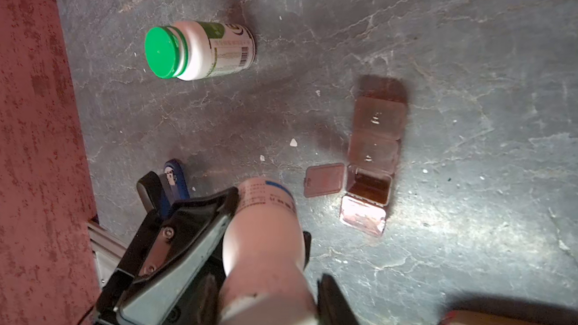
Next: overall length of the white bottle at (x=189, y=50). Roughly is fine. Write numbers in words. eleven centimetres
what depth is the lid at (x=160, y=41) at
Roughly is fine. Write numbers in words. twenty-five centimetres
